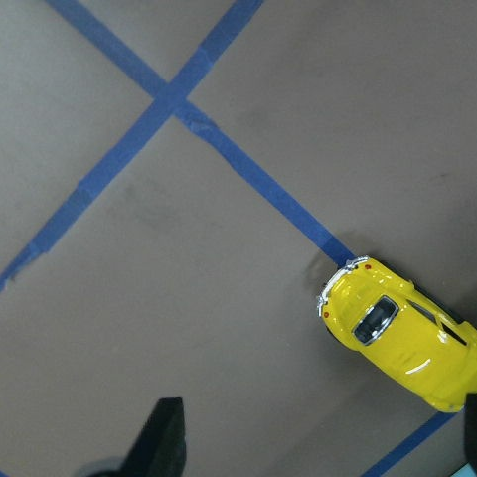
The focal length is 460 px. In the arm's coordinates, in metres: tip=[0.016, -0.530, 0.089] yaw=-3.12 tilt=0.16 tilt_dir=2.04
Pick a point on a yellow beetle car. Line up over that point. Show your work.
Yellow beetle car: at (404, 343)
Where the gripper would land: (296, 300)
Gap right in the image: about 0.050 m
Gap up in the image: about -0.010 m
Image right, in the arm's axes = (cos(yaw), sin(yaw)) = (cos(-3.12), sin(-3.12)) = (-1.000, -0.022)
Image up, in the arm's axes = (-sin(yaw), cos(yaw)) = (0.022, -1.000)
Move = gap right * image right + gap up * image up = 0.050 * (-1.000, -0.022) + (-0.010) * (0.022, -1.000) = (-0.050, 0.009) m
Goal = tip + move = (0.016, -0.530) + (-0.050, 0.009) = (-0.034, -0.521) m
Length of the move = sqrt((-0.050)^2 + 0.009^2) = 0.051 m
Lined up to begin with (within 0.02 m)? 0.051 >= 0.02, so no
